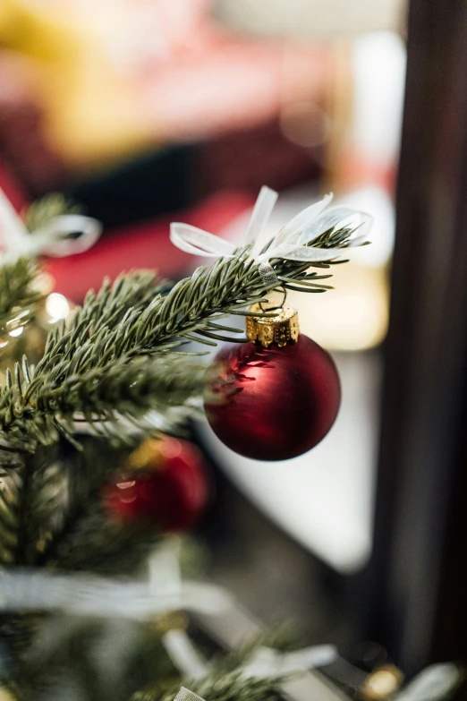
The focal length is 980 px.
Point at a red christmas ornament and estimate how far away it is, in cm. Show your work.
Pixel: (275, 397)
Edges: (214, 431), (332, 363)
Size in the image = √((332 - 214)² + (431 - 363)²) = 136 px
Actual size ≈ 6.0 cm
Depth = focal length × actual size / size in the image = 980 × 6.0 / 136 = 43.2 cm
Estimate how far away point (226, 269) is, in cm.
42.1
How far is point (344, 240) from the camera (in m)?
0.428
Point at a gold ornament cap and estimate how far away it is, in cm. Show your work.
Pixel: (273, 326)
Edges: (246, 327), (298, 326)
Size in the image = √((298 - 246)² + (327 - 326)²) = 52 px
Actual size ≈ 2.3 cm
Depth = focal length × actual size / size in the image = 980 × 2.3 / 52 = 43.3 cm
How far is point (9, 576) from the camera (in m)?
0.528
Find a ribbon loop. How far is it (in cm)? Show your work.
Pixel: (286, 236)
Edges: (174, 243), (370, 226)
Size in the image = √((370 - 174)² + (243 - 226)²) = 197 px
Actual size ≈ 8.8 cm
Depth = focal length × actual size / size in the image = 980 × 8.8 / 197 = 43.8 cm
